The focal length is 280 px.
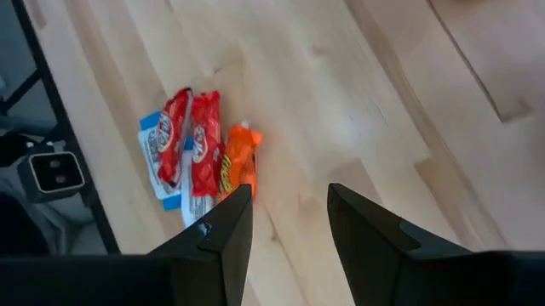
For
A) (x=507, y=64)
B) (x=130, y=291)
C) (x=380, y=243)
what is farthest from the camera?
(x=507, y=64)

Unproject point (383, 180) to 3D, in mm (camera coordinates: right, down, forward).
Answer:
(82, 21, 200)

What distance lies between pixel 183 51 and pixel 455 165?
0.242 m

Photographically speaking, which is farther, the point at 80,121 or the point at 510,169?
the point at 80,121

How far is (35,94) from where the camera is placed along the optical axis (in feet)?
1.141

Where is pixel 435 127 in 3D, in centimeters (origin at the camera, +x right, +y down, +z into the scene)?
(11.1, -1.7, 18.6)

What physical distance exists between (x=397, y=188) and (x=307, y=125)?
8.0 cm

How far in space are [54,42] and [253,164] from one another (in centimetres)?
30.3

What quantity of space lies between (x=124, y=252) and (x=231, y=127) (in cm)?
19.2

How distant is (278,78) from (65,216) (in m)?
0.309

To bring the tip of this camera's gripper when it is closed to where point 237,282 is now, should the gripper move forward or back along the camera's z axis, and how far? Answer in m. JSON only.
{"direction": "back", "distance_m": 0.034}

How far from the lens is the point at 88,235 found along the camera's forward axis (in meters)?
0.324

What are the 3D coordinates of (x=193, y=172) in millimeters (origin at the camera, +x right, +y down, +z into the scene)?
(-66, 18, 238)

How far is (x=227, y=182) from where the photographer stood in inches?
8.80

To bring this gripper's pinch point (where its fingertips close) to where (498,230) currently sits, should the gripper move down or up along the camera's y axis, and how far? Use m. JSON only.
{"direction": "down", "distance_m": 0.032}

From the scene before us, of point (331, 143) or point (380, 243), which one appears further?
point (331, 143)

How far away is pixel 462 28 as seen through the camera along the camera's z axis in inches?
6.98

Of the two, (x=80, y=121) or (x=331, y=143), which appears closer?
(x=331, y=143)

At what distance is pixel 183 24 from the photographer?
10.20 inches

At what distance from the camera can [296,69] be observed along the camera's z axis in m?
0.220

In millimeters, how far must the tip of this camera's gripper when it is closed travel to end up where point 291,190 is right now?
119

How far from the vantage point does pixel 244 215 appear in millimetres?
82

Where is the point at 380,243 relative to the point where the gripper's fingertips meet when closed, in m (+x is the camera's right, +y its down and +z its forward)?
(0.016, 0.004, -0.042)

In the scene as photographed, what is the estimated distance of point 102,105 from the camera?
30.5cm

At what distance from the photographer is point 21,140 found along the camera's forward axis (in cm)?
36.0

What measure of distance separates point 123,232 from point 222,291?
0.290m

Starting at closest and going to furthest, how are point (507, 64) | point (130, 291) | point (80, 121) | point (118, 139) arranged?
point (130, 291) → point (507, 64) → point (118, 139) → point (80, 121)
